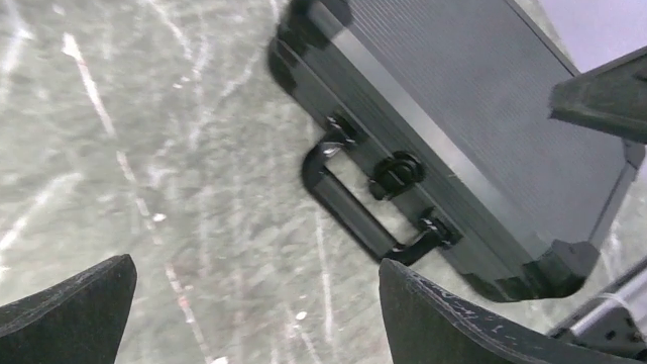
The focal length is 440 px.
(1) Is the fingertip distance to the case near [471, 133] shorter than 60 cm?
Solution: Yes
